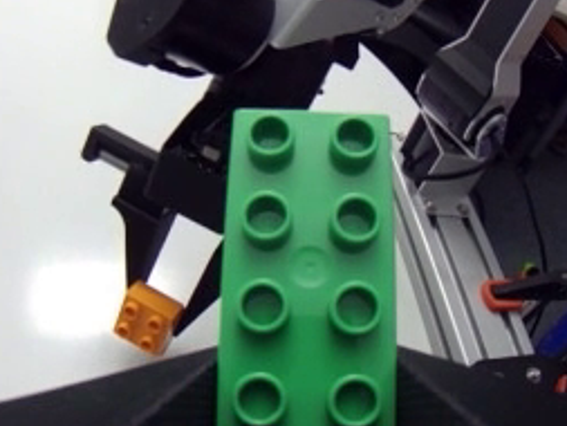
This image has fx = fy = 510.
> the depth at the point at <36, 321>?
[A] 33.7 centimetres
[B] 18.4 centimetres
A
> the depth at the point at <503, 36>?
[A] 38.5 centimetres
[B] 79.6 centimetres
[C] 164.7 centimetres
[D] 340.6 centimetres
A
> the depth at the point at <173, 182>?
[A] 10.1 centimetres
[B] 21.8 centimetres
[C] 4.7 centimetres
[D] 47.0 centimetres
B
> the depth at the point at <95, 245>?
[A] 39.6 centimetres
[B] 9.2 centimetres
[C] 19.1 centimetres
A
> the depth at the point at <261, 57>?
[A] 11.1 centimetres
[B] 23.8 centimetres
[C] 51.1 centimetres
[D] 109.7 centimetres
B
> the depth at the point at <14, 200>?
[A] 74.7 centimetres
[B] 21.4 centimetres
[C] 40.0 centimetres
C
